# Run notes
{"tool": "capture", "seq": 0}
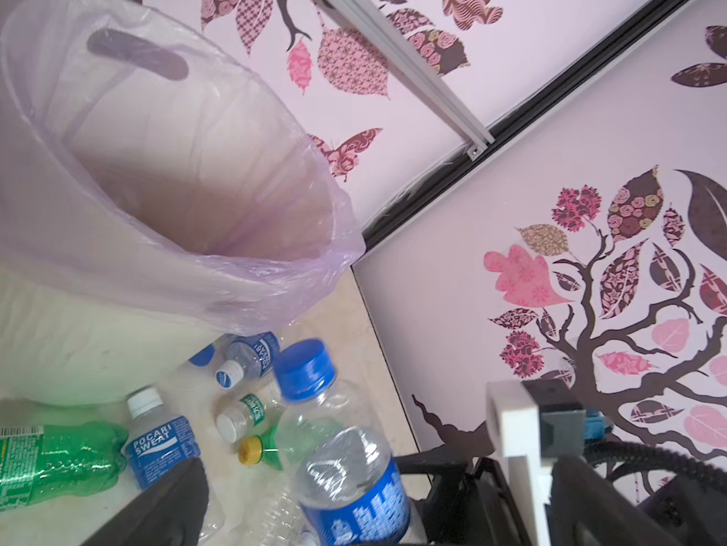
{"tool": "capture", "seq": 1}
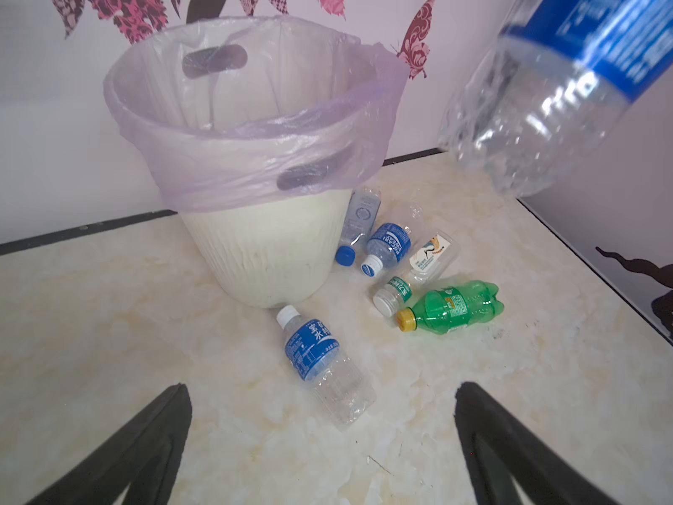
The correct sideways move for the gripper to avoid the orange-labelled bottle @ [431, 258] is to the left.
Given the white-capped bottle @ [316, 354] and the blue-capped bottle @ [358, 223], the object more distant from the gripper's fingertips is the blue-capped bottle.
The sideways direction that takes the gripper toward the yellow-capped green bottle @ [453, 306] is right.
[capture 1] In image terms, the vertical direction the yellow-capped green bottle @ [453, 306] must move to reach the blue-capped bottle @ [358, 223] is up.
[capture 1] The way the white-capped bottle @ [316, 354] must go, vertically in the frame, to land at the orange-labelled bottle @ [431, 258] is up.
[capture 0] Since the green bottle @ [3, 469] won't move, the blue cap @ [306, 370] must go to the left in the image to meet it.
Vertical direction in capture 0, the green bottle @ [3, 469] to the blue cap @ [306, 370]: up.
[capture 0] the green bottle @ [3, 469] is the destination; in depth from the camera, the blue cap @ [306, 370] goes farther
